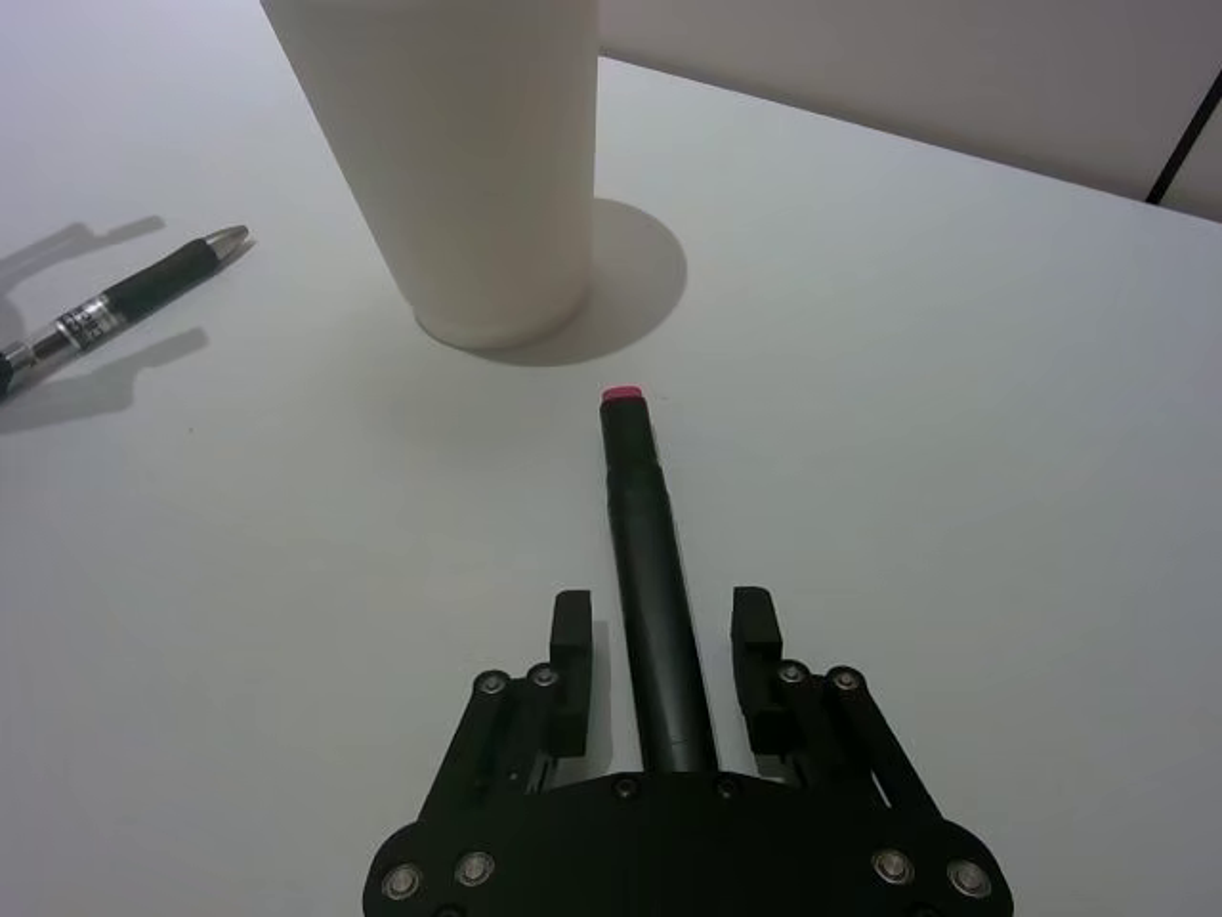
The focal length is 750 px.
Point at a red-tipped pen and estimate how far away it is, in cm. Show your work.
Position in the image: (648, 574)
Edges: (618, 587), (682, 576)
Size in the image = √((682 - 618)² + (587 - 576)²) = 65 px
Real size ≈ 1.6 cm
Distance from the camera = focal length × real size / size in the image = 750 × 1.6 / 65 = 18.5 cm
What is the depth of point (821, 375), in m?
0.234
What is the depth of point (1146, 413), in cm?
22.0
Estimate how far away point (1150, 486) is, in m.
0.205
